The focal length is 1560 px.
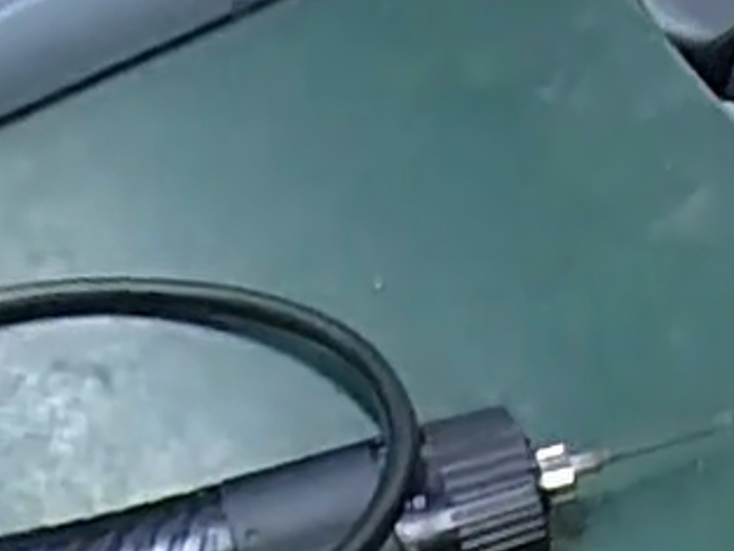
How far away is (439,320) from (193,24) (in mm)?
102

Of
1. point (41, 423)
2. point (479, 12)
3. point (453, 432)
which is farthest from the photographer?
point (479, 12)

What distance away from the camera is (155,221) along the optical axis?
0.378 m

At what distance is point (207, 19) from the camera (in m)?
0.401

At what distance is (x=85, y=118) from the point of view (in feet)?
1.292

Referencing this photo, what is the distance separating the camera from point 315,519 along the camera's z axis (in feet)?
1.017

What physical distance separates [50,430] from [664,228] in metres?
0.153

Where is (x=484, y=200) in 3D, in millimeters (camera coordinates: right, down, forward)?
(29, -18, 381)

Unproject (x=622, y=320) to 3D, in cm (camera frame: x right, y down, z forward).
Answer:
(6.1, 1.1, 36.6)

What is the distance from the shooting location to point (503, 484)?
1.046 ft

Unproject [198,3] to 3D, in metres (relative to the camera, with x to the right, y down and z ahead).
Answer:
(-0.042, -0.068, 0.399)

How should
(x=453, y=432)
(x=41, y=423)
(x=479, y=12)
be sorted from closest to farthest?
1. (x=453, y=432)
2. (x=41, y=423)
3. (x=479, y=12)

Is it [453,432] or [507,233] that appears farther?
[507,233]

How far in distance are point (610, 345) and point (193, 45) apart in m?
0.131

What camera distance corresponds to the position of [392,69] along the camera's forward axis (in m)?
0.398

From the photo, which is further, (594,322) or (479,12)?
(479,12)

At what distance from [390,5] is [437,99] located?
0.031 metres

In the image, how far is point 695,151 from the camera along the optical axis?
38.2 cm

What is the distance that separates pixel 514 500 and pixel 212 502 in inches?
2.43

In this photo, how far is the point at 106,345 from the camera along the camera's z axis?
0.363 meters

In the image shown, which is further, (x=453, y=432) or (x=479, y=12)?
(x=479, y=12)

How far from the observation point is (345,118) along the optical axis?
39.1 cm

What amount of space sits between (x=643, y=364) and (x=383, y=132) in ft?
0.288
